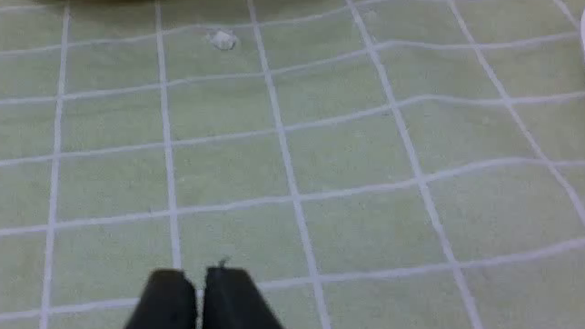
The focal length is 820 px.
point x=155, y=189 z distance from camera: 12.7 inches
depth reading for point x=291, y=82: 14.5 inches
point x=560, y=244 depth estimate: 11.9 inches
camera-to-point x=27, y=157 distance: 13.2 inches
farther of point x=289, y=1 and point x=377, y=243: point x=289, y=1
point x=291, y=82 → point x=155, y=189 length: 3.3 inches
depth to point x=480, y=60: 14.9 inches
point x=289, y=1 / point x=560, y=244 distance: 7.2 inches
